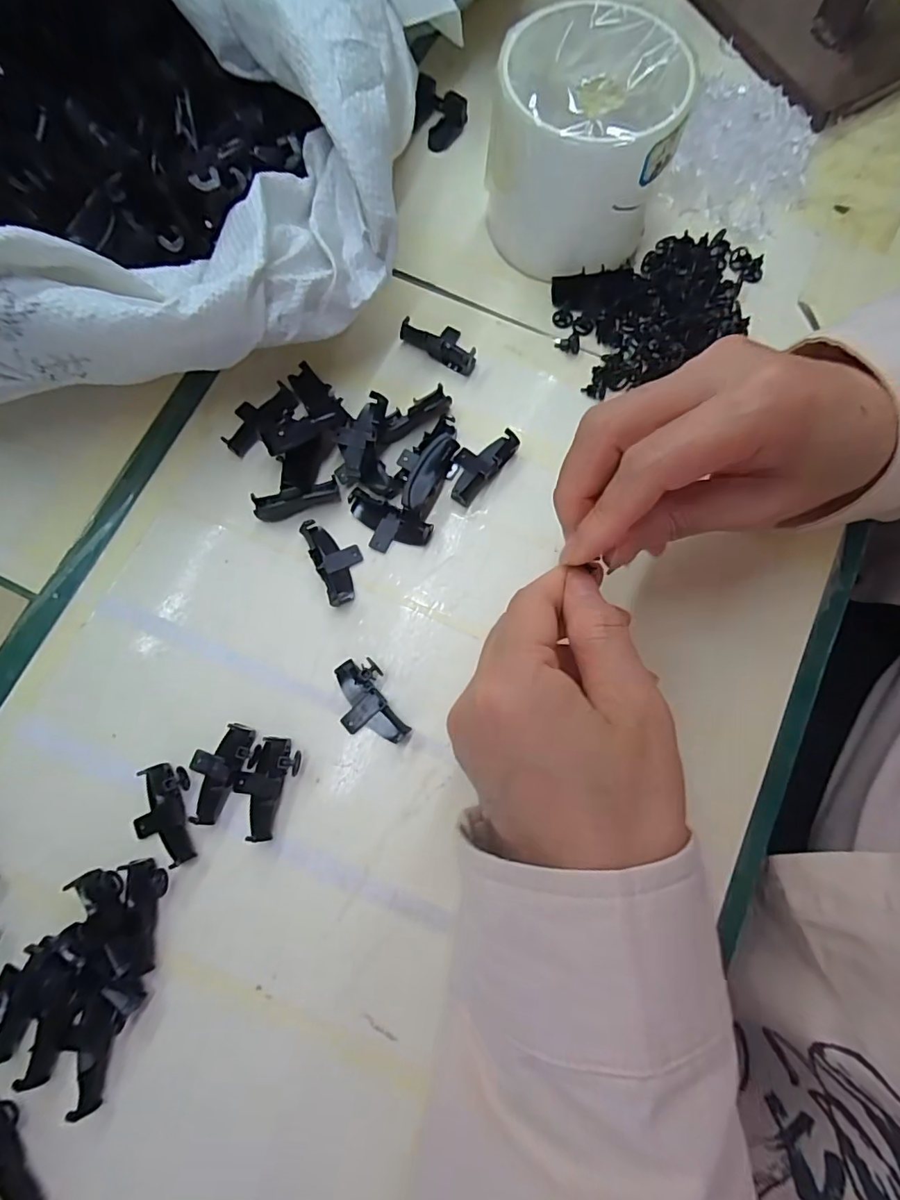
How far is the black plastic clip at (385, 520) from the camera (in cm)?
24.7
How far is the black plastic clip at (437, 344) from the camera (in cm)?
27.1
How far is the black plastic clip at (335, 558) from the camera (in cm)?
24.4
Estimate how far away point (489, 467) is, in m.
0.247
